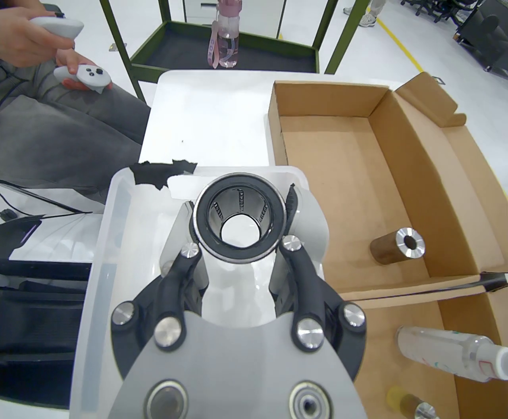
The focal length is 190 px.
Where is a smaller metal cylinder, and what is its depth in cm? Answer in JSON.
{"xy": [401, 245], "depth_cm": 21.8}
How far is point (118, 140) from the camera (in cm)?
42.1
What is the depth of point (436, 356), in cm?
16.5
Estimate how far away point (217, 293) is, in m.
0.24
